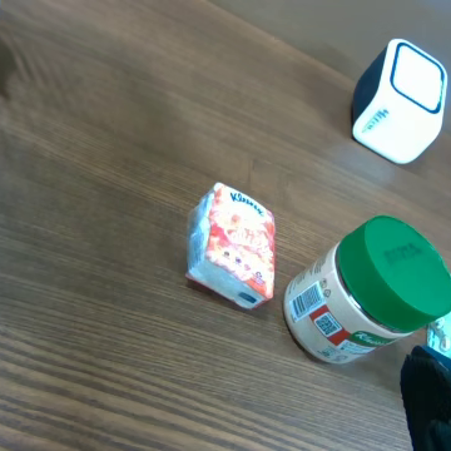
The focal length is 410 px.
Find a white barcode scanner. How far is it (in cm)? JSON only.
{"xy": [401, 88], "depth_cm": 45.3}
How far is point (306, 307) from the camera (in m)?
0.255
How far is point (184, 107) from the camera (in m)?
0.378
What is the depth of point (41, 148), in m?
0.278
